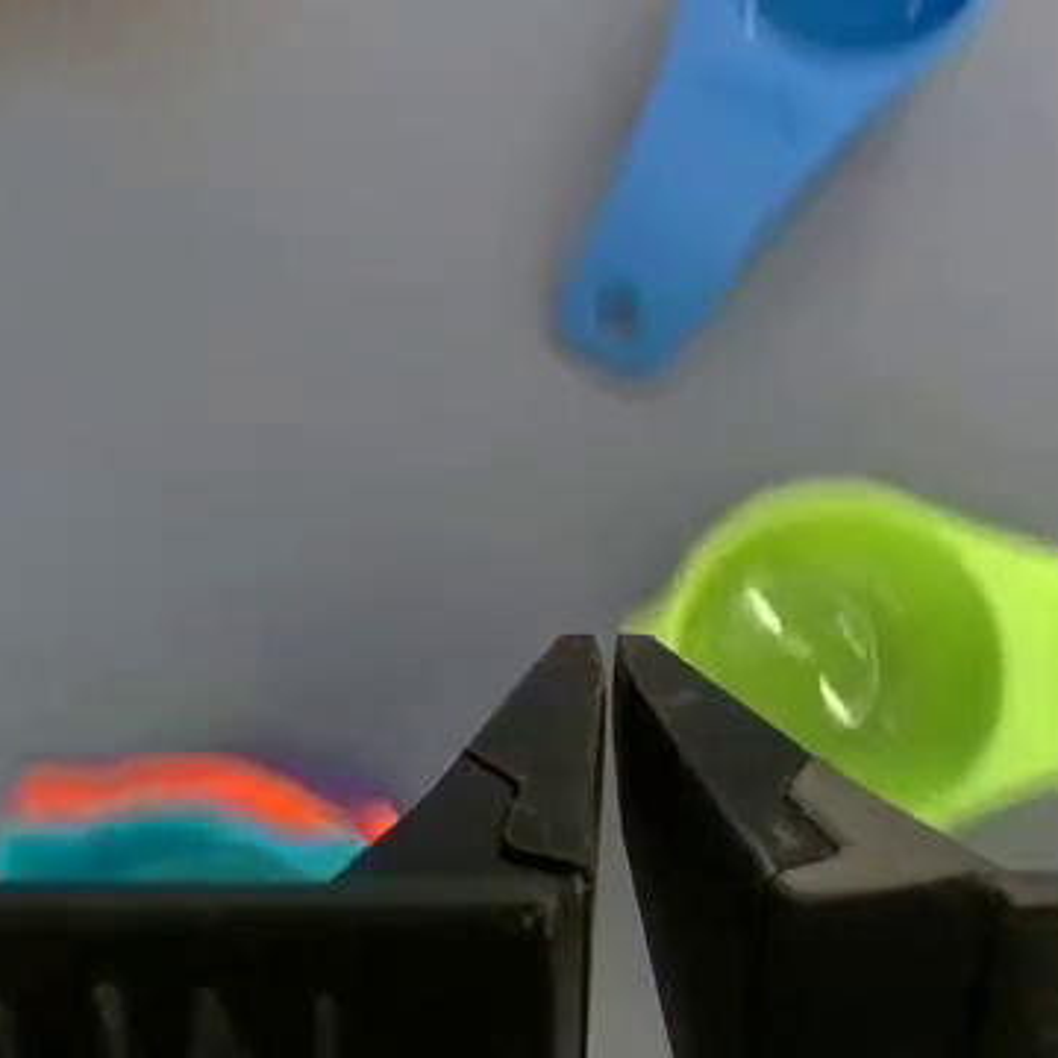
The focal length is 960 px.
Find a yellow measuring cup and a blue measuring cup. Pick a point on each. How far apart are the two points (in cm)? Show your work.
Yellow measuring cup: at (991, 665), depth ≈ 17.8 cm
Blue measuring cup: at (783, 72), depth ≈ 19.6 cm
Gap across the image ≈ 12.4 cm
Depth gap = 19.6 − 17.8 = 1.8 cm
Distance = √(gap across the image² + depth gap²) = √(12.4² + 1.8²) = 12.5 cm
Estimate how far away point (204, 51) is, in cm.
23.4
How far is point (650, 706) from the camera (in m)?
0.085
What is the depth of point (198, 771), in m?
0.161
